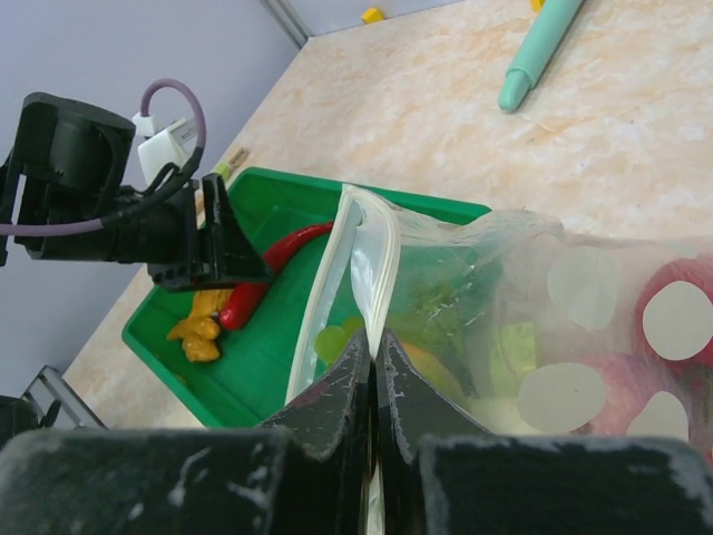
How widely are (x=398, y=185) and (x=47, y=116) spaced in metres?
0.312

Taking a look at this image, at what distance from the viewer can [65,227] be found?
34.6 cm

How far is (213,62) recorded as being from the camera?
0.847m

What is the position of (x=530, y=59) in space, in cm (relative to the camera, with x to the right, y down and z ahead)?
(17.4, -20.7, 46.7)

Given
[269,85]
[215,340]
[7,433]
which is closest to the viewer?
[7,433]

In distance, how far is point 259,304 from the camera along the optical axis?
537 mm

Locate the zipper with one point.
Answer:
[390, 252]

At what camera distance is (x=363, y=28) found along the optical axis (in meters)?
0.797

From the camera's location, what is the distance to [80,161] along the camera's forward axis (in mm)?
340

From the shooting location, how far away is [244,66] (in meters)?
0.887

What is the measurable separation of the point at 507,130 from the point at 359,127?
22.0cm

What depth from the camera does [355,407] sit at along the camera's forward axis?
0.294ft

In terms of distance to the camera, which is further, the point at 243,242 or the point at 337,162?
the point at 337,162

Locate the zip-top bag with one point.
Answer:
[584,290]

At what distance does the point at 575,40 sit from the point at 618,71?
0.082 metres

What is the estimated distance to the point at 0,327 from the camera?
0.708m

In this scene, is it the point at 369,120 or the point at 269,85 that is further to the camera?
the point at 269,85

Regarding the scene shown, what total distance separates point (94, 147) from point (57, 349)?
1.780 feet

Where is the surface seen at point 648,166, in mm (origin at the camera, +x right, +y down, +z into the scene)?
(227, -78, 358)
